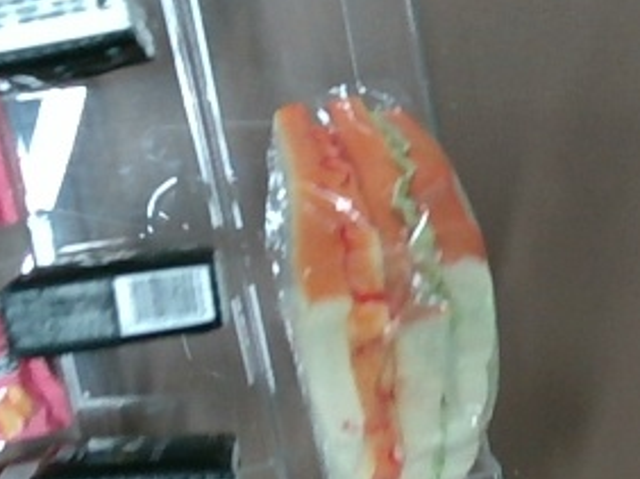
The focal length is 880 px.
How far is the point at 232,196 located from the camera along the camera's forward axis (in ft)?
1.491

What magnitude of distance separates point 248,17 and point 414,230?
0.824 feet

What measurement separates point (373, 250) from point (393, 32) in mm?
255

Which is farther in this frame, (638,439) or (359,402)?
(638,439)

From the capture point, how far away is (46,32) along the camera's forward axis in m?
0.303

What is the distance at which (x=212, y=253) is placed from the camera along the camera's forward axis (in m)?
0.324

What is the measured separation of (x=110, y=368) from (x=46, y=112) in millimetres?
130

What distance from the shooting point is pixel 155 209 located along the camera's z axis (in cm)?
45.3

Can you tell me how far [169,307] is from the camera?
316 millimetres

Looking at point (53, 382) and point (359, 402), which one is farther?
point (53, 382)

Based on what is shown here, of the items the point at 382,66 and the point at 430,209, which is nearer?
the point at 430,209

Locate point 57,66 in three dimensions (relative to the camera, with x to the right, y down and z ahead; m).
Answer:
(-0.089, -0.059, 0.318)

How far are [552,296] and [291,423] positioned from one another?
0.517 feet

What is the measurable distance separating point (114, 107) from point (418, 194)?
0.246 meters

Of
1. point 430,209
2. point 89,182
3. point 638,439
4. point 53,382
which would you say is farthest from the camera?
point 638,439

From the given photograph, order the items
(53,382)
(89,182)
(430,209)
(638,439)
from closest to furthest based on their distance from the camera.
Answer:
(430,209) → (53,382) → (89,182) → (638,439)

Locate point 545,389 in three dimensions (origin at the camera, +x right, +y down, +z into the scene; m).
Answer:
(0.127, 0.084, 0.478)

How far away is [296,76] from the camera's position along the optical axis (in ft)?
1.479

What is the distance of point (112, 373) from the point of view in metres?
0.457

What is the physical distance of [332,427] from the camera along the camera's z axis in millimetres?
248

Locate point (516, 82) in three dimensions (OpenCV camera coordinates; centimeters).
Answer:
(10.4, -8.3, 45.8)

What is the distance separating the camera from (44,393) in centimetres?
40.8

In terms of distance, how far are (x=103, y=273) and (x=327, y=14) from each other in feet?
0.652
